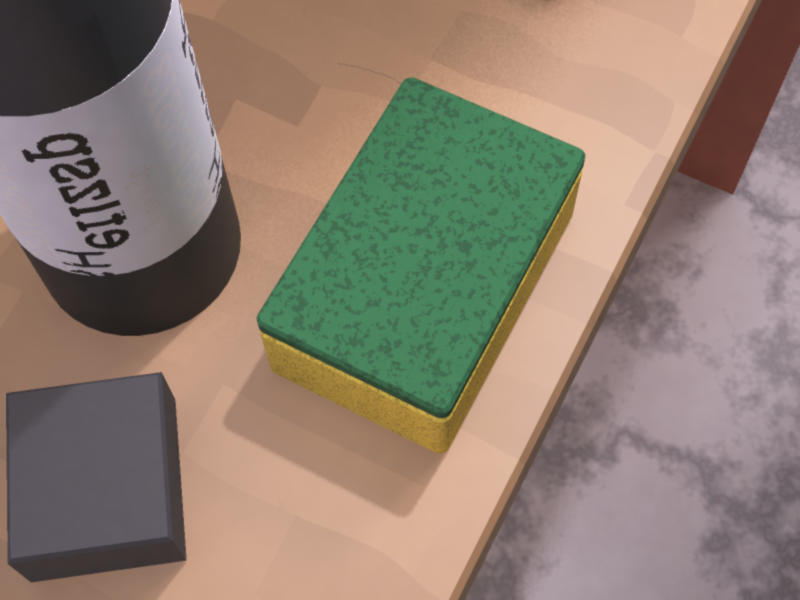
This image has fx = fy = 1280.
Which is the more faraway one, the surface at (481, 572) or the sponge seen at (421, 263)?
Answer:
The surface at (481, 572)
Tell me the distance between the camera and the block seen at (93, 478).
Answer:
32.7 centimetres
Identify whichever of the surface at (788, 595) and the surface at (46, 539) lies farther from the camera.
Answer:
The surface at (788, 595)
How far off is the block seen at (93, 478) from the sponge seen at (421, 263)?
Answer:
10.1 centimetres
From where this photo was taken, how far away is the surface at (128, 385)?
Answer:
33.8 centimetres
